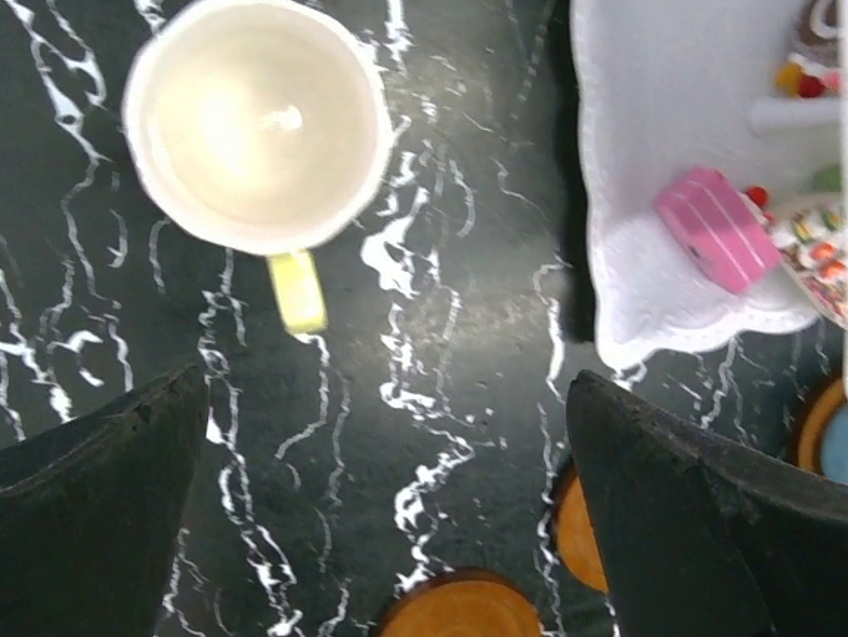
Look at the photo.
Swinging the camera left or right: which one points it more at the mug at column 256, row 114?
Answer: left
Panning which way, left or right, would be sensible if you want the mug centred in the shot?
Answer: left
